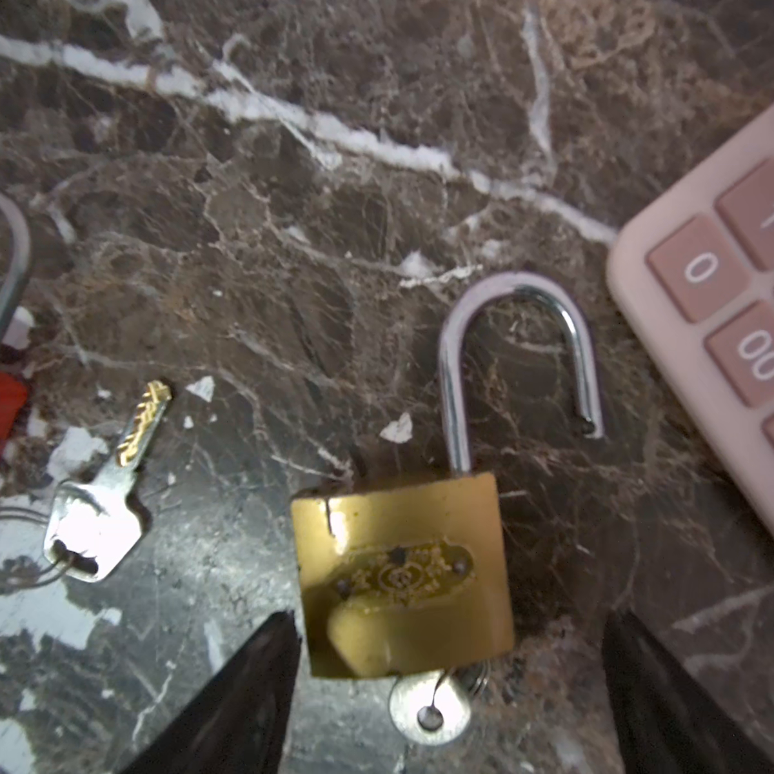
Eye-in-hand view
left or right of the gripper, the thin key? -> Left.
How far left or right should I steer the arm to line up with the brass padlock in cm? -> Left by 0.8 centimetres.
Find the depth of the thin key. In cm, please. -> 11.3 centimetres.
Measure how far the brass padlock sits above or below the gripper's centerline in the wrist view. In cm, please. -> Up by 0.8 centimetres.
